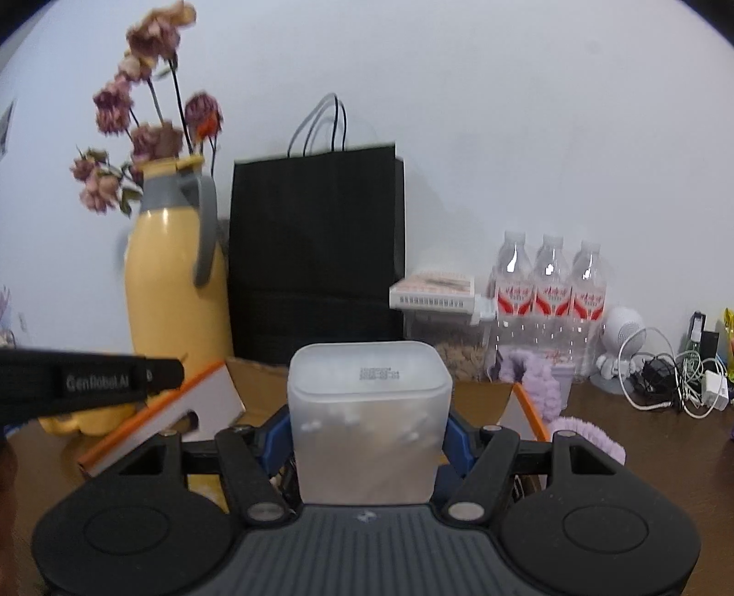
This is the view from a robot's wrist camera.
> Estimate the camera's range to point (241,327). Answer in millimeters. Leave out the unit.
499
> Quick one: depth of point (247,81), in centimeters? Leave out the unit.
48.3
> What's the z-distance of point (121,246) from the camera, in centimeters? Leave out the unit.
65.4
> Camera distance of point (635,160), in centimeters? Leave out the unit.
37.9
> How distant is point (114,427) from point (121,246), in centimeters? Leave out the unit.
54.9
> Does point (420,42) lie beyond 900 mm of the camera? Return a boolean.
false
